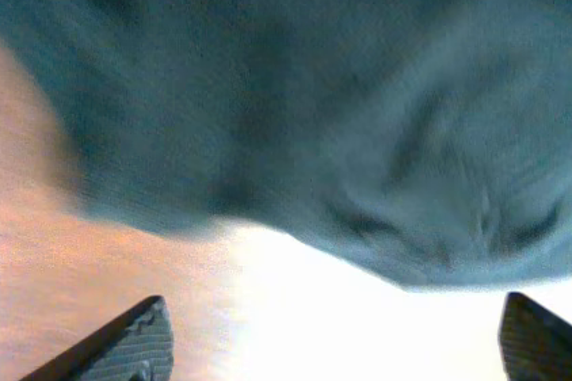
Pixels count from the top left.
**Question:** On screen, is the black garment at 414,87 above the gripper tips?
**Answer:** yes

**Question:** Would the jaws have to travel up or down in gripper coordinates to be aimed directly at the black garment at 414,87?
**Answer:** up

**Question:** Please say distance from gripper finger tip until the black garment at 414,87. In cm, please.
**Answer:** 9.4

